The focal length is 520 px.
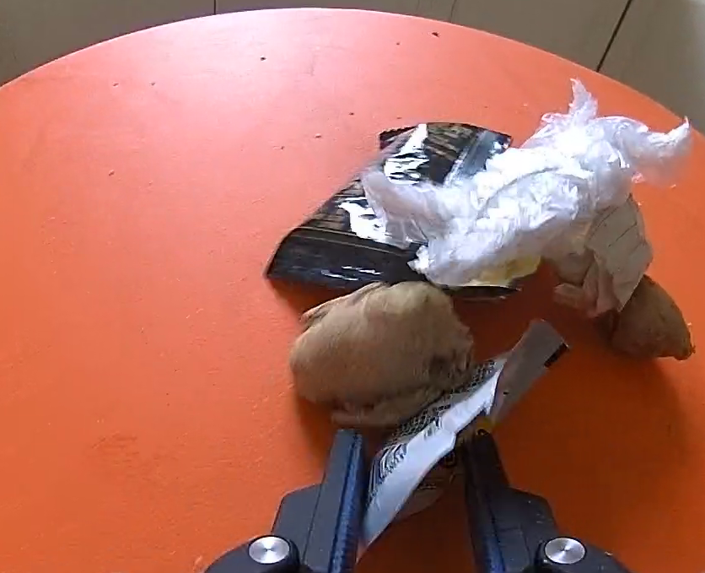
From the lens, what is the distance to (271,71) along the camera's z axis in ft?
0.952

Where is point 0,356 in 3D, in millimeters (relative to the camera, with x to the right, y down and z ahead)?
(-137, 24, 172)

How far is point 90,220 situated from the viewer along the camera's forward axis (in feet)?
0.696

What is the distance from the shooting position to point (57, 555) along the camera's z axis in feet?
0.441

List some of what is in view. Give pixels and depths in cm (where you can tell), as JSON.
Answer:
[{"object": "snack packet", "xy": [410, 471]}, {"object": "orange table", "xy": [30, 319], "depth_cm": 18.2}]

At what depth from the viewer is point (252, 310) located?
193 mm

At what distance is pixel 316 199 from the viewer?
22.9 cm

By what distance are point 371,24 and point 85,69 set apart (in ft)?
0.633

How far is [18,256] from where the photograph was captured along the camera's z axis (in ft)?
0.650

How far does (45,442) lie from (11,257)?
0.292 ft

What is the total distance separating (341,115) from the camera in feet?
0.885

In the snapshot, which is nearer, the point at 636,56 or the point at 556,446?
the point at 556,446

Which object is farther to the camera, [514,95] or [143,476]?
[514,95]

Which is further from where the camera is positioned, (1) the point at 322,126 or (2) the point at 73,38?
(2) the point at 73,38

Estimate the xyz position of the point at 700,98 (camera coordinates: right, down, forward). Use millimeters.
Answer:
(706, -407, 885)

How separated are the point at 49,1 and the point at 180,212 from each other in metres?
0.735

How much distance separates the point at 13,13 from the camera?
0.640m
